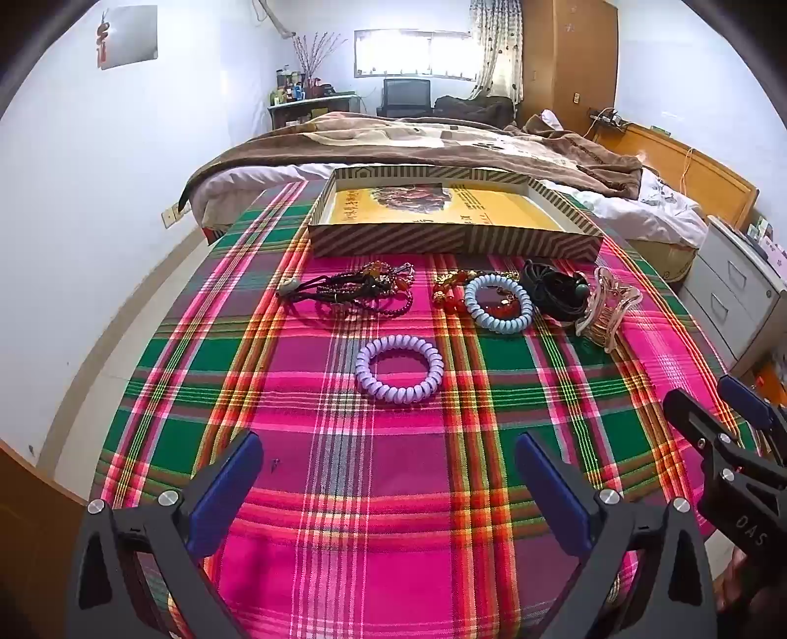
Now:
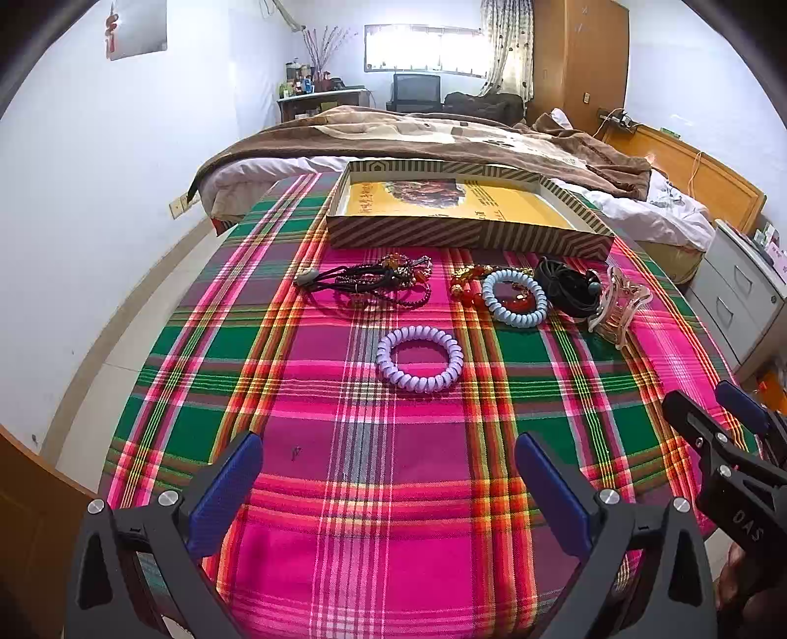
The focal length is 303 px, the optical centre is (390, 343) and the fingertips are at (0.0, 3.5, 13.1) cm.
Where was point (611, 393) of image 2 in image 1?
[599, 398]
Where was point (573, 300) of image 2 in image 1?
[559, 303]
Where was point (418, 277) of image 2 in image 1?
[400, 285]
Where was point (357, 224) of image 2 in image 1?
[340, 232]
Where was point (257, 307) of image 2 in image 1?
[240, 319]
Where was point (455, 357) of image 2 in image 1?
[435, 366]
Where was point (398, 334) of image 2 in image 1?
[377, 344]
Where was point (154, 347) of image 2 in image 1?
[140, 360]
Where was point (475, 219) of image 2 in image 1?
[460, 224]
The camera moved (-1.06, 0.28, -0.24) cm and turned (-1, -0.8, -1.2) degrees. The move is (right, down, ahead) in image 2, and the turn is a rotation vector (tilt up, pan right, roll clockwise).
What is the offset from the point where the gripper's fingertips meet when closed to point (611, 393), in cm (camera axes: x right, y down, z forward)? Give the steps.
Same point in image 1: (599, 398)
Lens distortion: too large to triangulate
Depth by eye ≈ 17.0 cm
Right of the camera ≈ 15.6 cm
Down from the camera ≈ 3.5 cm
Offset = (right, down, depth) - fingertips = (15.6, 3.5, 17.0) - (0.0, 3.5, 13.1) = (15.6, 0.0, 3.9) cm
Would closing now pinch that exact spot? no
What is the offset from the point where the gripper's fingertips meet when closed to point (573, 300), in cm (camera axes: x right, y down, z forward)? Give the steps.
Same point in image 1: (559, 303)
Lens distortion: too large to triangulate
Depth by eye ≈ 20.6 cm
Right of the camera ≈ 14.5 cm
Down from the camera ≈ -3.5 cm
Offset = (right, down, depth) - fingertips = (14.5, -3.5, 20.6) - (0.0, 3.5, 13.1) = (14.5, -7.0, 7.5) cm
Would closing now pinch that exact spot? no
